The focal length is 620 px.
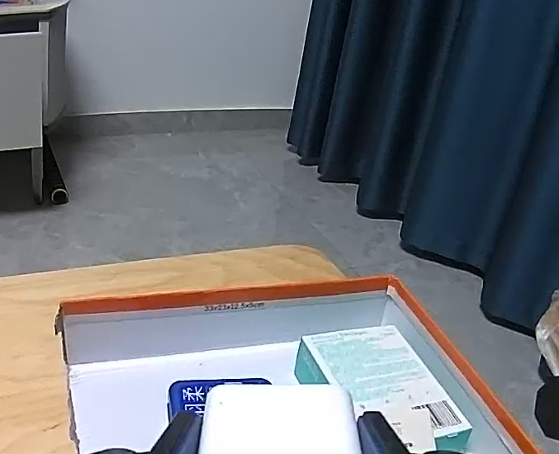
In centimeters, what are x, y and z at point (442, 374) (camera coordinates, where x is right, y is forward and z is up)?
(10.2, 37.2, -9.1)

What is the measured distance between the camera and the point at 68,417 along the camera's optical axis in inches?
13.28

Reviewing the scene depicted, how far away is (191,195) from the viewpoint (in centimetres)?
146.8

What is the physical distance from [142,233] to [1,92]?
0.422m

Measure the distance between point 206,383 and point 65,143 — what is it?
1.446m

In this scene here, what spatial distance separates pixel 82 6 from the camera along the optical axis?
4.914 ft

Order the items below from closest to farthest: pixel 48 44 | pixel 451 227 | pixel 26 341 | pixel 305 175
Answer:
pixel 26 341
pixel 48 44
pixel 451 227
pixel 305 175

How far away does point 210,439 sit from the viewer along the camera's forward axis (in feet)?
0.420

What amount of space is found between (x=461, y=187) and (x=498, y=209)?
9.2 cm

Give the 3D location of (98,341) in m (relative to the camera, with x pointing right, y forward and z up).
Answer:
(-0.112, 0.368, -0.070)

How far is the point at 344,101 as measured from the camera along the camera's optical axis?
1.530m

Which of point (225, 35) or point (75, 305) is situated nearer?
point (75, 305)

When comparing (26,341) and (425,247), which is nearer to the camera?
(26,341)

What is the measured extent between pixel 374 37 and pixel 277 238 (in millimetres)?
555

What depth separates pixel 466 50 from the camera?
1163mm

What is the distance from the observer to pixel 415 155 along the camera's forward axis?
1.405 meters

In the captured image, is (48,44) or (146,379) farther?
(48,44)

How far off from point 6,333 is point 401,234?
1098 mm

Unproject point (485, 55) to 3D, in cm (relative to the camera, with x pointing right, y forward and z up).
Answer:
(40.2, 114.0, 34.3)

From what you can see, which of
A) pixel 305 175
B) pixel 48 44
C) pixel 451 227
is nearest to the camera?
pixel 48 44

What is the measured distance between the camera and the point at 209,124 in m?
1.815

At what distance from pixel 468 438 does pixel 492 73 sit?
3.182 feet

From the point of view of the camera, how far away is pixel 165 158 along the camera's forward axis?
5.357 ft
